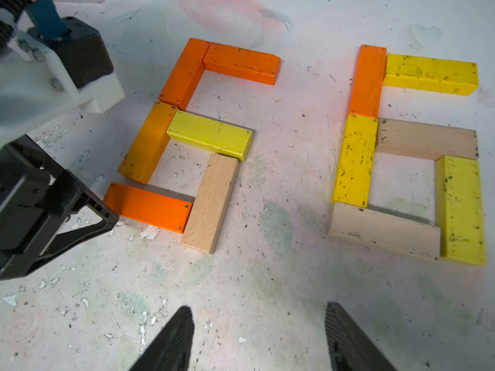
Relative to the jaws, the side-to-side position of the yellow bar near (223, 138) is 34 mm left.
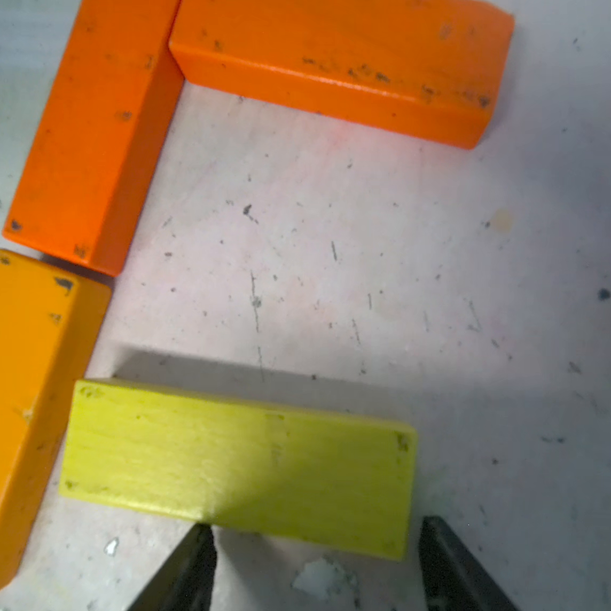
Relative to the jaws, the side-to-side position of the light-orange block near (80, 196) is 64 mm left.
